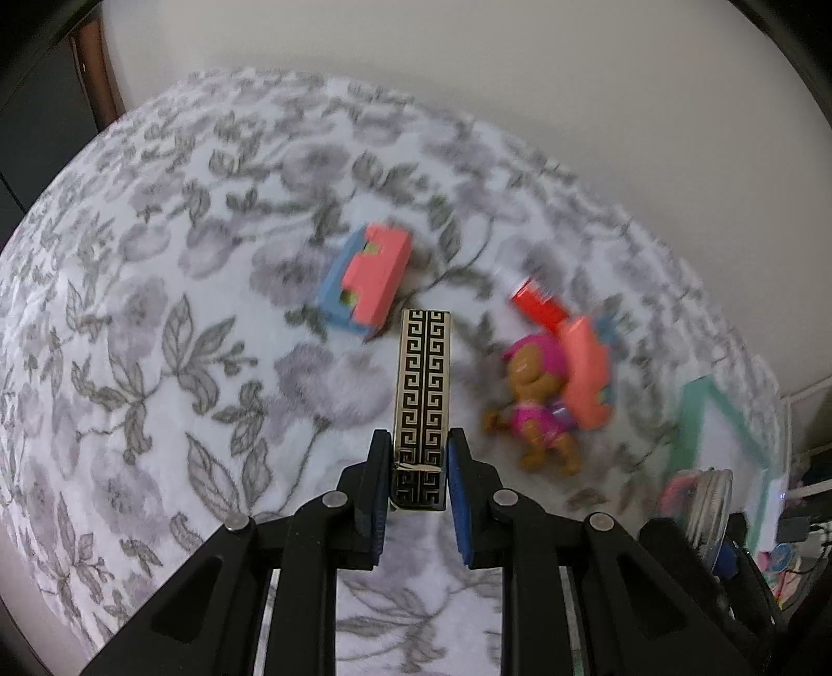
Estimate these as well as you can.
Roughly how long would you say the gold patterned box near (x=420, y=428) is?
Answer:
8.0 cm
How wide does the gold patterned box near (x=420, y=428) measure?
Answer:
2.0 cm
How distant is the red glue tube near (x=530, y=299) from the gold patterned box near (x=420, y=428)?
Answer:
12.4 cm
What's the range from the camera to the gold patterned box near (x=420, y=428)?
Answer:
11.9 cm
